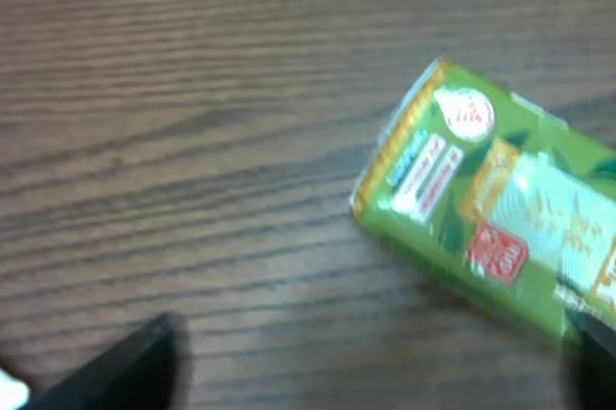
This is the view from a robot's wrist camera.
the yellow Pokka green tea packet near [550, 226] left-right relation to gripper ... Right
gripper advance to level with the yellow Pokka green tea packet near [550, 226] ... 5 centimeters
